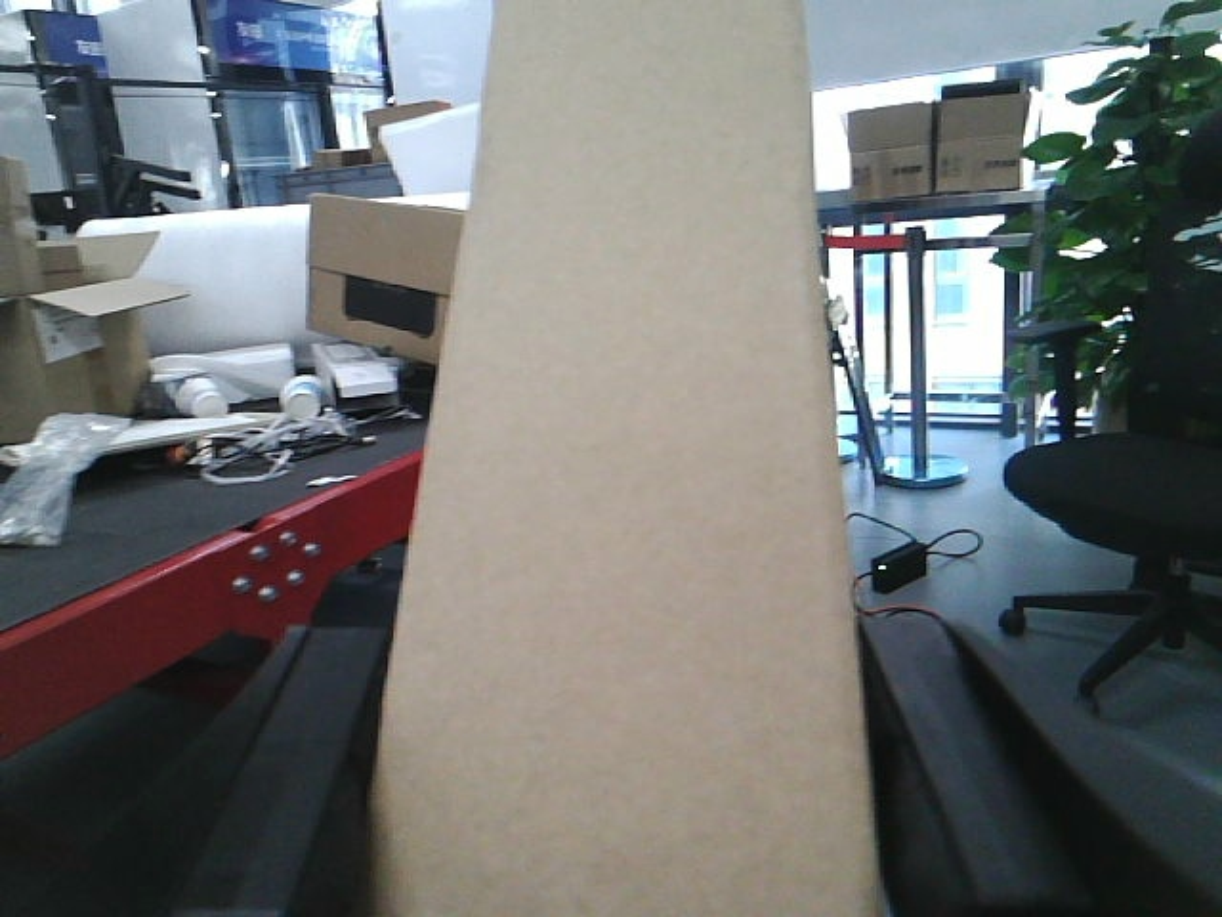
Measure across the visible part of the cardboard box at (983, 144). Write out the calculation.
Actual size: about 39.1 cm
Edges: (983, 85), (983, 190)
Apparent size = 190 - 85 = 105 px
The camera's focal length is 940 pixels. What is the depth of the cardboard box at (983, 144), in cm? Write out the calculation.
Depth = focal length * actual size / apparent size = 940 * 39.1 / 105 = 350.0 cm
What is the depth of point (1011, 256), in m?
3.777
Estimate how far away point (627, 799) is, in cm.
8.1
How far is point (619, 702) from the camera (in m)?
0.083
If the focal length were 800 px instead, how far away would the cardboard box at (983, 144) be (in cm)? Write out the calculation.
Depth = focal length * actual size / apparent size = 800 * 39.1 / 105 = 297.9 cm
